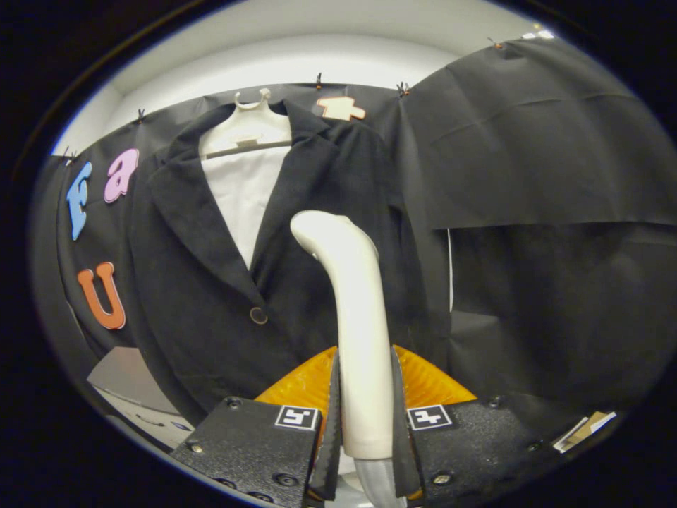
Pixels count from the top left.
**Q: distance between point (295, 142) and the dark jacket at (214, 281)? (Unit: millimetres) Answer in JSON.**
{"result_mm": 209}

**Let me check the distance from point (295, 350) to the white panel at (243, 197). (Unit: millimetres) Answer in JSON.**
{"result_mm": 213}

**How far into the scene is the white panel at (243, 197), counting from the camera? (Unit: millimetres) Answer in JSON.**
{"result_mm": 247}

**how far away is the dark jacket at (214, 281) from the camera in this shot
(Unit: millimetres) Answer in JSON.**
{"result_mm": 222}

